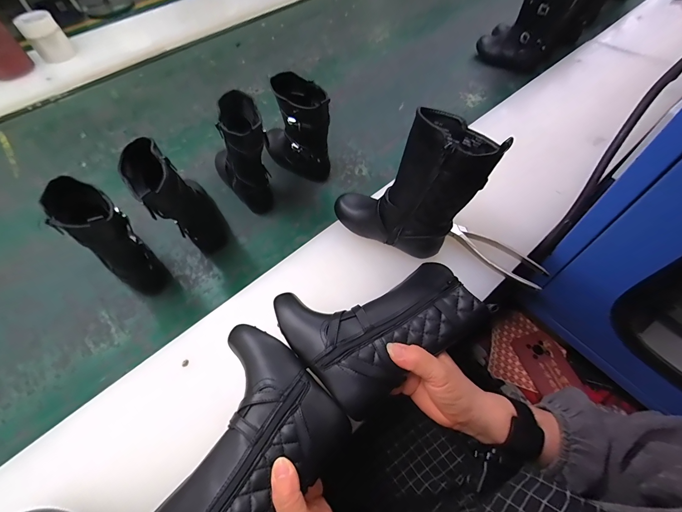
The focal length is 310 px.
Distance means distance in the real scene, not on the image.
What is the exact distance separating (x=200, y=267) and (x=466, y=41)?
2.983 feet

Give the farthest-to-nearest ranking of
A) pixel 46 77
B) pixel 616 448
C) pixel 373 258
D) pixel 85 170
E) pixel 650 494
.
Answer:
pixel 46 77 → pixel 85 170 → pixel 373 258 → pixel 616 448 → pixel 650 494

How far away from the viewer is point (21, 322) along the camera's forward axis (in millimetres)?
510

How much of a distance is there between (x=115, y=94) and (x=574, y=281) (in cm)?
116.1

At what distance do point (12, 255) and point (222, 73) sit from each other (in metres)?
0.656

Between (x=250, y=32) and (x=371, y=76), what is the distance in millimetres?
483

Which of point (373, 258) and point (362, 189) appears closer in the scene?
point (373, 258)

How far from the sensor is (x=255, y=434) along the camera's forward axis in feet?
0.958

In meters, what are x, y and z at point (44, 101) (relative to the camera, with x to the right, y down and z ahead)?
(-0.788, -0.409, 0.836)

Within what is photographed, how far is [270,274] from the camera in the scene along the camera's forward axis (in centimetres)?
49.2

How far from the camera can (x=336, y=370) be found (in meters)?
0.325

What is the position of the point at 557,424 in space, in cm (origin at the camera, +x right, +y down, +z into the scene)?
(22.4, 17.4, 32.6)

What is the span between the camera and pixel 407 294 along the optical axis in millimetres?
363

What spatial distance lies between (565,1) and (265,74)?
0.723 meters

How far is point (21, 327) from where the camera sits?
1.655 ft

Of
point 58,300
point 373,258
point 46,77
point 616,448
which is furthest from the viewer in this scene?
point 46,77

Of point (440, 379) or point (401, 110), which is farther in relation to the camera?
point (401, 110)

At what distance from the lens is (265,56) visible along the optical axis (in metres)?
0.930

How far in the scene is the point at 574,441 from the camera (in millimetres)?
314

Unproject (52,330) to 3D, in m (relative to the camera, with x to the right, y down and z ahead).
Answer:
(-0.452, 0.116, 0.493)

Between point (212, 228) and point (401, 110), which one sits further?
point (401, 110)

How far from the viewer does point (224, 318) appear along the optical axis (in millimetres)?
476

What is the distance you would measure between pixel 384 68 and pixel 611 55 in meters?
0.522
